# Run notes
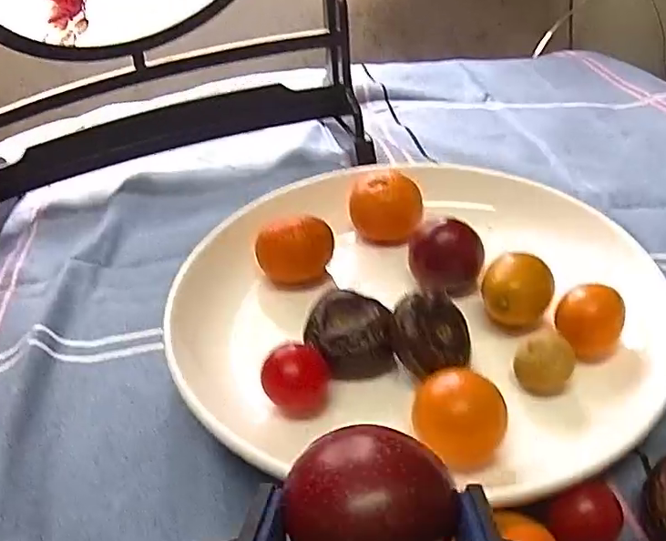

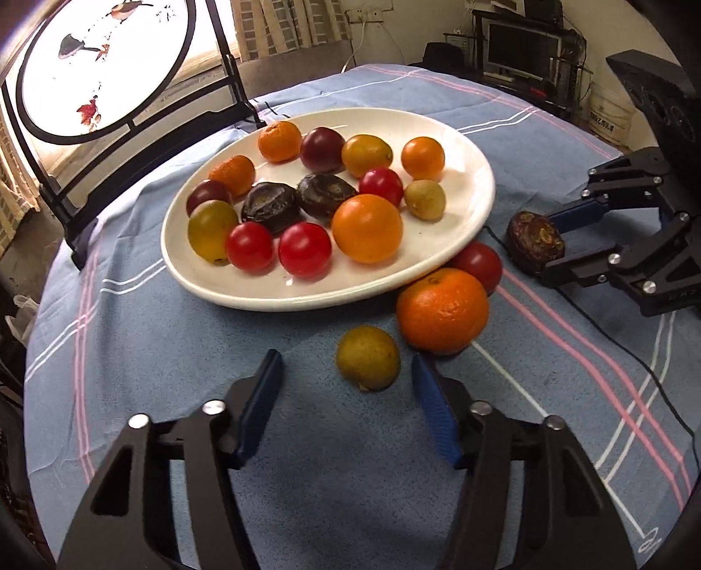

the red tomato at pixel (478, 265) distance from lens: 123 millimeters
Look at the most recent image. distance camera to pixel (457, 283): 109 millimeters
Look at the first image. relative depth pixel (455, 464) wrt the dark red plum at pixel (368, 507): 101 millimeters
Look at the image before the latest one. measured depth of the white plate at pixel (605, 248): 300 millimeters
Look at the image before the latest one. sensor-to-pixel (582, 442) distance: 206 millimeters
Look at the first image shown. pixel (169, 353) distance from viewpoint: 240 millimeters
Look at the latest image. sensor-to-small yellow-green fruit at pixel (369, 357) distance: 107 millimeters
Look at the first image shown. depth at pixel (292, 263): 303 millimeters
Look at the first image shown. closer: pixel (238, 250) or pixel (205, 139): pixel (238, 250)
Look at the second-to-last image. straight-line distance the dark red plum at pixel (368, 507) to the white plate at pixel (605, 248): 260 millimeters
